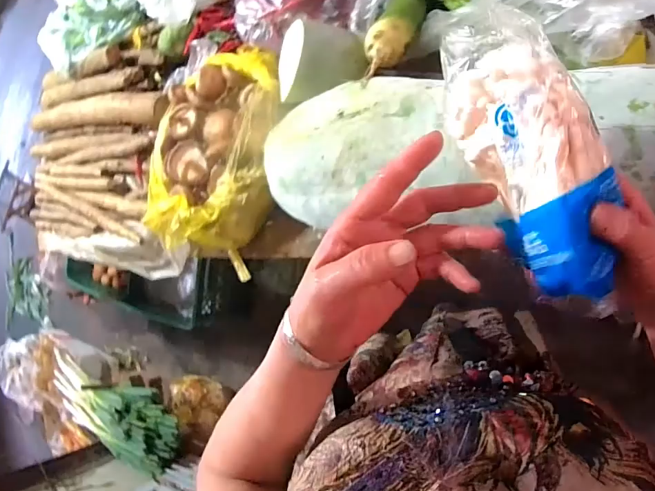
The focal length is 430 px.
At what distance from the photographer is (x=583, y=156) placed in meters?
0.208

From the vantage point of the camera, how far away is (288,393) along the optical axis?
0.307 meters

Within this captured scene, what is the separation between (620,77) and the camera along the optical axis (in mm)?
307

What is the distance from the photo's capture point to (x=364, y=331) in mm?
295

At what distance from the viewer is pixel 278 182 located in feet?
1.707

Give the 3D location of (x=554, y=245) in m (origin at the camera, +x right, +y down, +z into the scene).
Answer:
(0.131, 0.003, 0.222)

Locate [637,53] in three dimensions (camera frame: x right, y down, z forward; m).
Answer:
(0.353, -0.221, 0.359)

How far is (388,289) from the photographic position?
0.955 feet

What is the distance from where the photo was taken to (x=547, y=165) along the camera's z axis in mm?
215

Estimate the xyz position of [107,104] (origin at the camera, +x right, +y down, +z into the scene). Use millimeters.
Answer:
(-437, -241, 704)

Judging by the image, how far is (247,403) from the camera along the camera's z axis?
324 mm

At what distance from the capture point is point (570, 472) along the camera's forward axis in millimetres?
188

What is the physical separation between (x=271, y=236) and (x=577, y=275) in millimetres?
513
